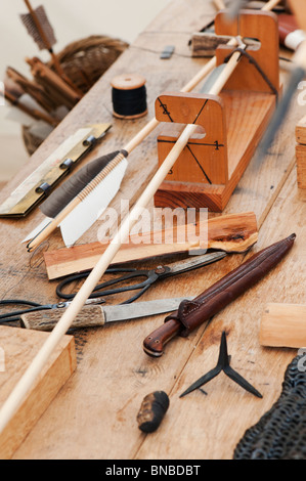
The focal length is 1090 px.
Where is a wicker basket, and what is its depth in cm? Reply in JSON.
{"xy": [83, 69], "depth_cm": 179.1}
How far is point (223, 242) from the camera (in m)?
1.128
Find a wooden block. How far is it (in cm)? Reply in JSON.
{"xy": [216, 238], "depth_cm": 113.0}
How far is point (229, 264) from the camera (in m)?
1.120
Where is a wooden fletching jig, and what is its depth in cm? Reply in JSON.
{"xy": [222, 119], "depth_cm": 115.7}
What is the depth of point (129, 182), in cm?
127.3
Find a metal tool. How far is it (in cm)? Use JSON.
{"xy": [100, 314], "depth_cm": 104.2}
